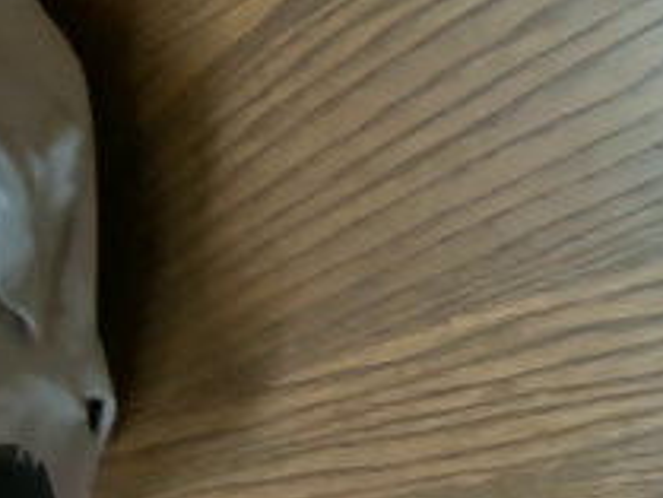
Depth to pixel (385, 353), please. 35.7 centimeters
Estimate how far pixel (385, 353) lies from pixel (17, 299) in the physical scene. 11.5 centimeters
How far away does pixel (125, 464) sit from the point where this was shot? 45.1 centimeters
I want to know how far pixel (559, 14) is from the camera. 28.1 centimeters
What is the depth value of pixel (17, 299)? 31.8 centimeters
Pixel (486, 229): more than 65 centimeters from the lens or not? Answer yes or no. no
